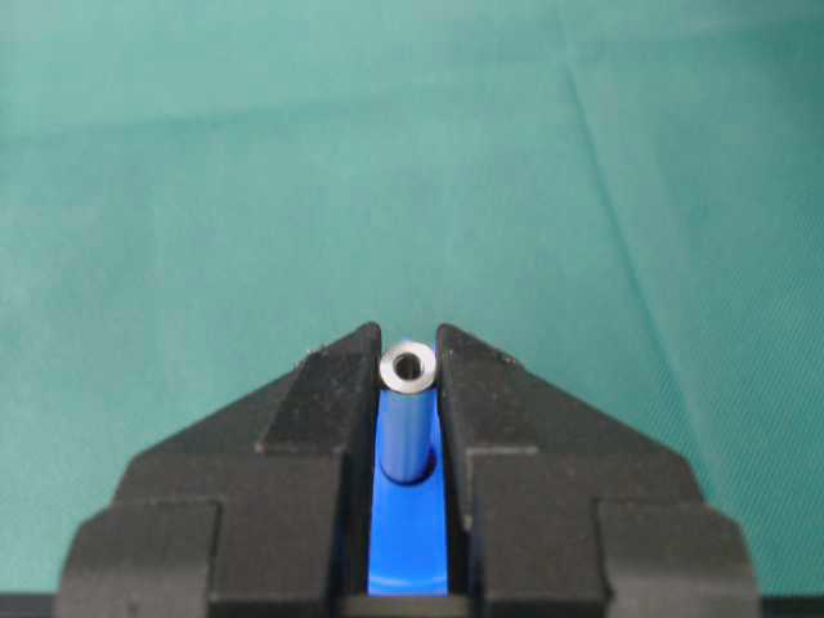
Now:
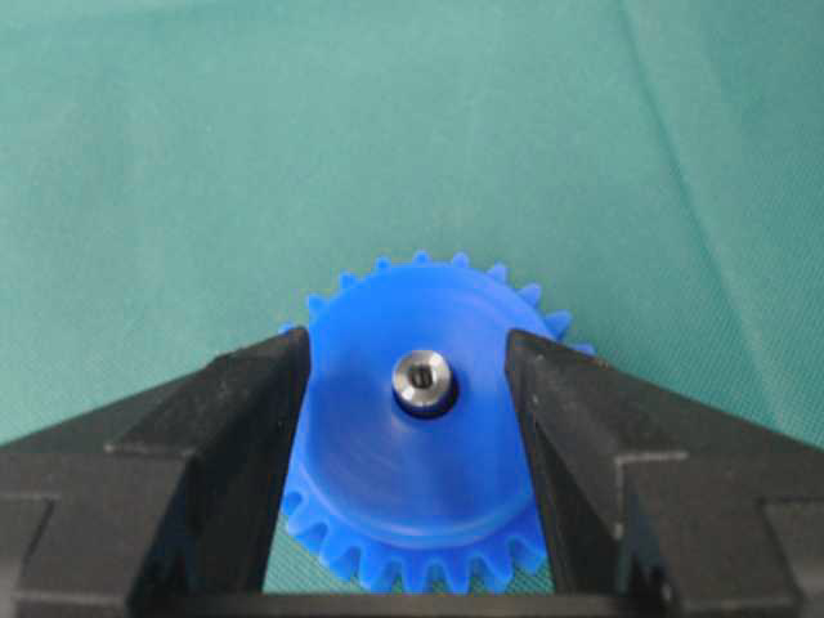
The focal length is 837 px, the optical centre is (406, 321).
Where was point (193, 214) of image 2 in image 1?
[207, 298]
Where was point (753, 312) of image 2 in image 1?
[694, 392]
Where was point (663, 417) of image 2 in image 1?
on the gripper
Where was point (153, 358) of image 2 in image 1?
[169, 426]
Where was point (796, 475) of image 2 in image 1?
on the gripper
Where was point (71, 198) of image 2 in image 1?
[99, 283]
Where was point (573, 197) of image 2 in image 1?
[539, 288]
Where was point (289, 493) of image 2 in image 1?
hidden
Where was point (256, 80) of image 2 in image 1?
[264, 180]
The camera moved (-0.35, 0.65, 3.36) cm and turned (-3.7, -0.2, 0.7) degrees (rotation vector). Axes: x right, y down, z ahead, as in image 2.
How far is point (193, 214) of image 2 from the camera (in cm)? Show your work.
Same point in image 1: (207, 298)
Lens distortion: small
Without the rotation = (207, 298) rotated by (3.7, 0.2, -0.7) degrees = (209, 246)
Shift in y = 246 - 214 = 32 px
Pixels from centre = 246 - 321 = -75 px
Depth = (focal length * move down - pixels from centre * move ahead) / shift = (837 * 0.65 - (-75) * 3.36) / 32 = (544.05 - (-252)) / 32 = 796.05 / 32 = 24.9 cm
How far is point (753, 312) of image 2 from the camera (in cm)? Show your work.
Same point in image 1: (694, 392)
Lens distortion: small
Without the rotation = (694, 392) rotated by (3.7, 0.2, -0.7) degrees = (697, 334)
Shift in x = 697 - 753 = -56 px
Pixels from centre = 697 - 406 = 291 px
Depth = (focal length * move right - pixels from centre * move ahead) / shift = (837 * (-0.35) - 291 * 3.36) / (-56) = (-292.95 - 977.76) / (-56) = -1270.71 / (-56) = 22.7 cm
